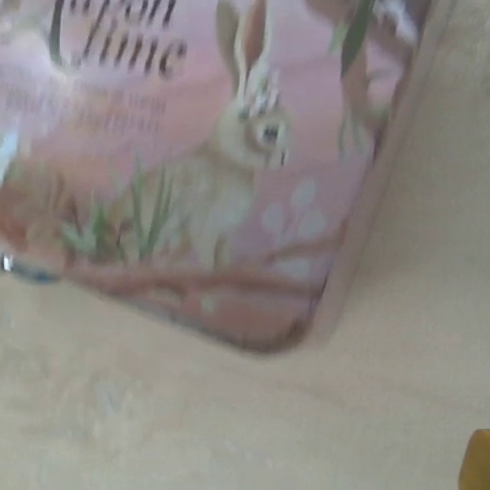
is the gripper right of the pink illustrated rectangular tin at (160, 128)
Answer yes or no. Yes.
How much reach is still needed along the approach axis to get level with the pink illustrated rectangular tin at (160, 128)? 8.5 cm.
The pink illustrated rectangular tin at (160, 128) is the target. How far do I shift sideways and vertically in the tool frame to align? Left 1.6 cm, then up 4.3 cm.
